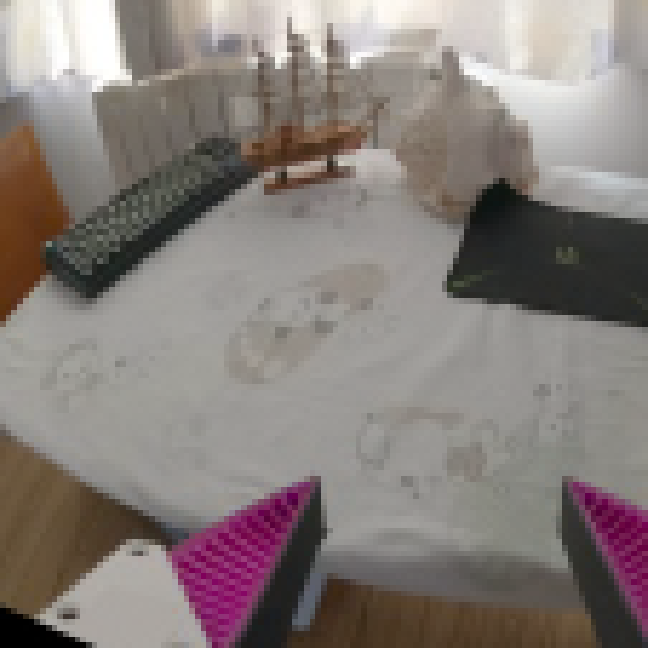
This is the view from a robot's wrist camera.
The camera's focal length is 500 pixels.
closer to camera (pixel (71, 530) vs pixel (536, 272)): pixel (536, 272)
pixel (432, 346) depth from viewpoint (centimeters): 44.6
pixel (301, 203) camera distance (centimeters): 66.5
